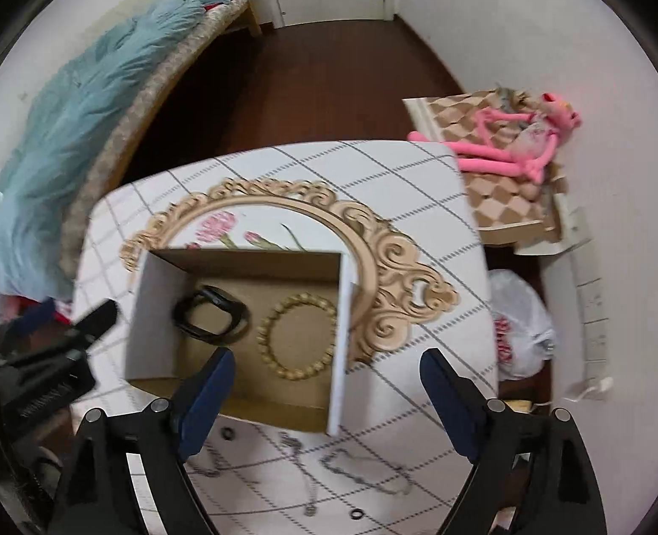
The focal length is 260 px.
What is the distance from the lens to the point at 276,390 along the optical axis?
0.21 metres

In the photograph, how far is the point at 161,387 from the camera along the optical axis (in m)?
0.17

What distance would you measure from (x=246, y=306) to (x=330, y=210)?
12.8 cm

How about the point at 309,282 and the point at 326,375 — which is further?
the point at 309,282

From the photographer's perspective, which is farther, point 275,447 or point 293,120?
point 293,120

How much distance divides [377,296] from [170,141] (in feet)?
4.20

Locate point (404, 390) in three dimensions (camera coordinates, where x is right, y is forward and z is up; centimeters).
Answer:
(6.7, 20.5, -10.7)

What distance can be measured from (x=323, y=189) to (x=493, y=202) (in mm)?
450

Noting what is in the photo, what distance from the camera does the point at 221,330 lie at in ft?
0.77

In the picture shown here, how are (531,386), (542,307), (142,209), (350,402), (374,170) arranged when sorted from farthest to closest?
(531,386) → (542,307) → (142,209) → (374,170) → (350,402)

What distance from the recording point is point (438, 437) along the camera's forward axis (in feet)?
0.61

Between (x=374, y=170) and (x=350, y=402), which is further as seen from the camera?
(x=374, y=170)

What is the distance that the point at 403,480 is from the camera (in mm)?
174

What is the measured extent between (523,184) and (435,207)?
48.8 centimetres

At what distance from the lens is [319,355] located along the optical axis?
219 millimetres

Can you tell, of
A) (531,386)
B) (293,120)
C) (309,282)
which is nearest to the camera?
(309,282)

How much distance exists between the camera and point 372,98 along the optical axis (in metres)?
0.95

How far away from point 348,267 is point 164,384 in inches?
7.57

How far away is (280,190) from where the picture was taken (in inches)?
11.06

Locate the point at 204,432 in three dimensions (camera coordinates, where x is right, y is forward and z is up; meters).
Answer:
(-0.045, 0.073, -0.059)

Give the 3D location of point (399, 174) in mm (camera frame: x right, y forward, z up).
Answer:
(79, 275, 106)

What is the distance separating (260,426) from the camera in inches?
8.02

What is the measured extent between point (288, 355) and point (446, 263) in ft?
0.56
